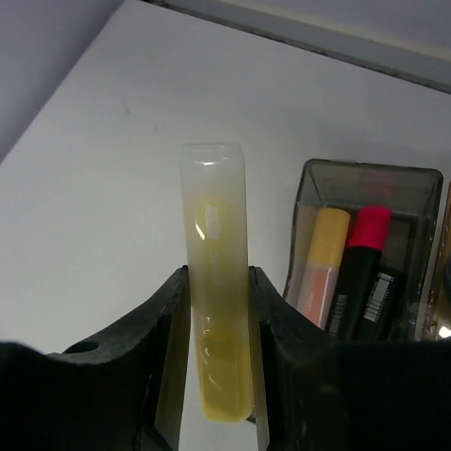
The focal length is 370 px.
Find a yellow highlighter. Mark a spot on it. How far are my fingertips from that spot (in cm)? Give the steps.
Where the fingertips would meet: at (221, 276), depth ≈ 14.9 cm
Yellow highlighter: at (211, 168), depth ≈ 12.9 cm
Forward = object depth - fingertip depth = 12.9 - 14.9 = -2.0 cm
Right of the fingertips ≈ -0.2 cm
Down from the fingertips ≈ -4.0 cm
Straight-line distance = √(forward² + right² + down²) = √((-2.0)² + (-0.2)² + (-4.0)²) = 4.5 cm
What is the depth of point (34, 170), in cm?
43.5
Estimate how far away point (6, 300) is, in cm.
38.1
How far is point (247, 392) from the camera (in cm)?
15.0
